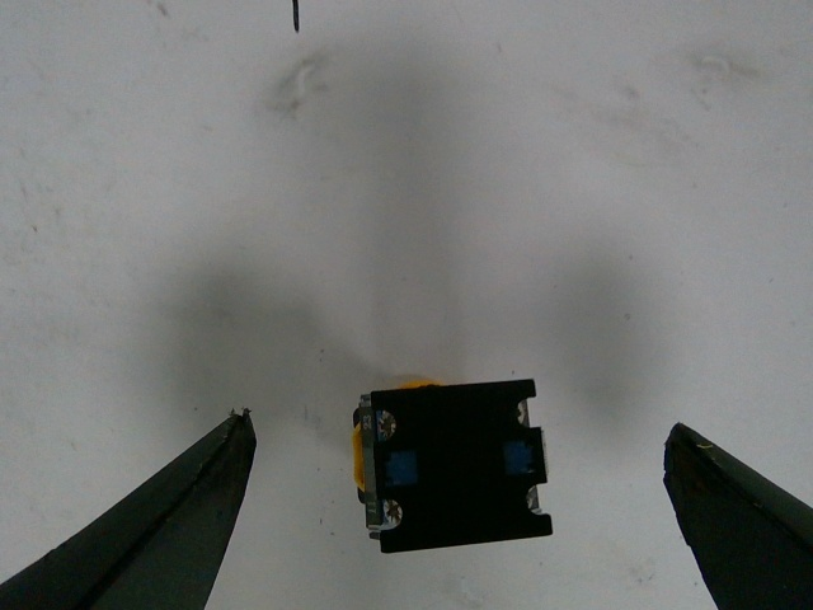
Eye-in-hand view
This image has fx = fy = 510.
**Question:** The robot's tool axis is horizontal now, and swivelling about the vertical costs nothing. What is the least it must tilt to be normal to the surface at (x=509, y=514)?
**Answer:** 90 deg

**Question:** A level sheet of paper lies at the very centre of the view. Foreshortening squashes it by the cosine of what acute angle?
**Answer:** 13 deg

